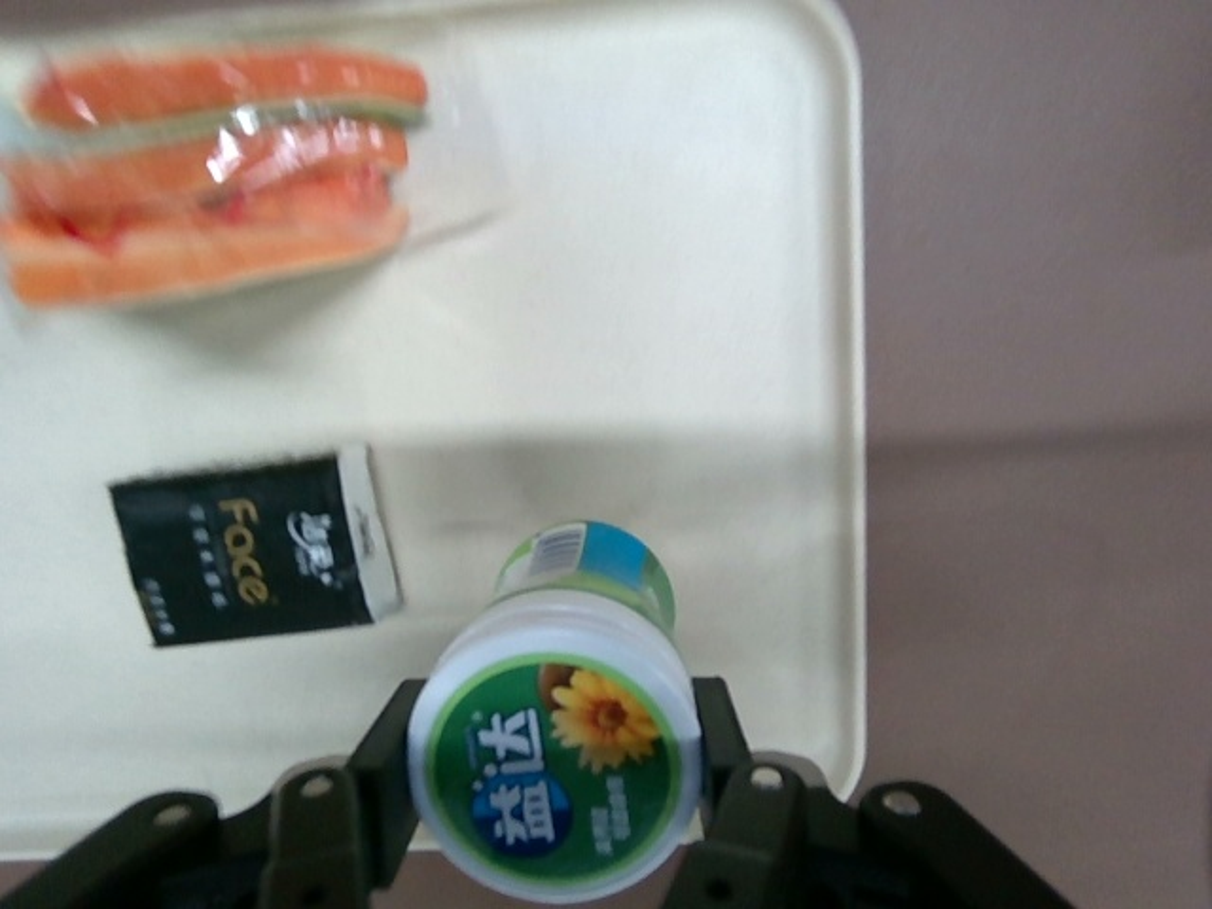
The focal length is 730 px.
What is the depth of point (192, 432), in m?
0.237
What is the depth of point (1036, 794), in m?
0.248
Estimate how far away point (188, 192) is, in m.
0.148
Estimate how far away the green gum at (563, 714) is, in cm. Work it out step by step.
Physical size ≈ 5.1 cm
Edges: (409, 747), (692, 688)
Size in the image = sqrt((692 - 409)^2 + (747 - 688)^2) = 289 px
Depth = focal length * physical size / size in the image = 730 * 5.1 / 289 = 12.9 cm
